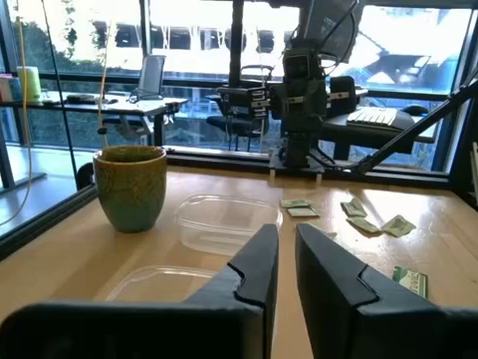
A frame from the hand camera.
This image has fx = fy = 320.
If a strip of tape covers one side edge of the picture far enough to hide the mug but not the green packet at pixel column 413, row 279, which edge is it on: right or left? Left.
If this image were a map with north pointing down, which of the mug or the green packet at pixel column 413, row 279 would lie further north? The green packet.
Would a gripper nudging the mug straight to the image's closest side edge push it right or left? Left.
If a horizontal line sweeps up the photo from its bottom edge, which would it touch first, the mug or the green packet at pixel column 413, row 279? The green packet.
